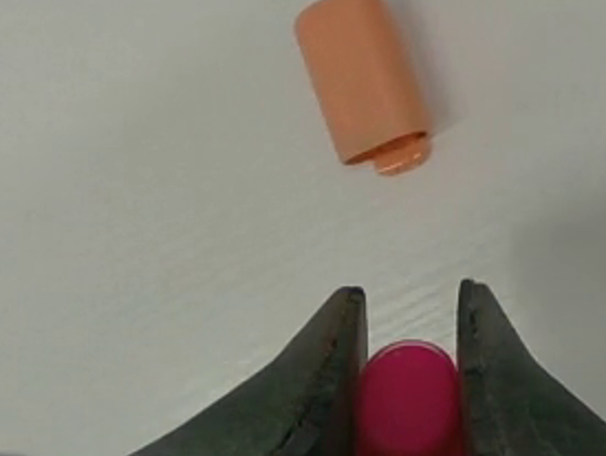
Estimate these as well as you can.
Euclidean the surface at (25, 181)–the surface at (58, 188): 1.1 cm
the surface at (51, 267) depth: 26.1 cm
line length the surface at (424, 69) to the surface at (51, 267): 12.1 cm
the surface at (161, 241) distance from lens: 24.6 cm
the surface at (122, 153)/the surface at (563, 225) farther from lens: the surface at (122, 153)
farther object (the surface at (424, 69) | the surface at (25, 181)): the surface at (25, 181)
